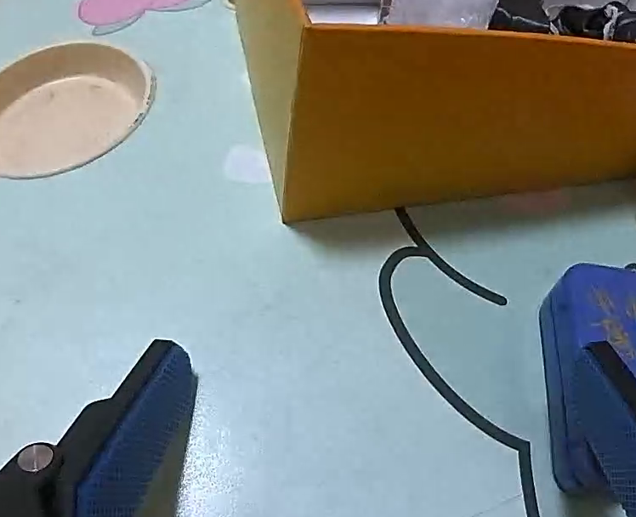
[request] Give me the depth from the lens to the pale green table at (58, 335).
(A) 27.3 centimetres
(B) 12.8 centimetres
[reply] (B) 12.8 centimetres
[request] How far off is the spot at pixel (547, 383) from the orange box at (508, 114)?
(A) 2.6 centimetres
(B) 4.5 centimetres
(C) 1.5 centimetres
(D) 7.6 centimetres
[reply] (D) 7.6 centimetres
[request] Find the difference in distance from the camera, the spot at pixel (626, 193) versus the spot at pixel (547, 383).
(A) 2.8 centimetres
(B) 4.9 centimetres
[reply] (B) 4.9 centimetres
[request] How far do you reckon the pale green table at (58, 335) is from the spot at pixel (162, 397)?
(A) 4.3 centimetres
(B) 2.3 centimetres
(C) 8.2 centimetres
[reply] (A) 4.3 centimetres
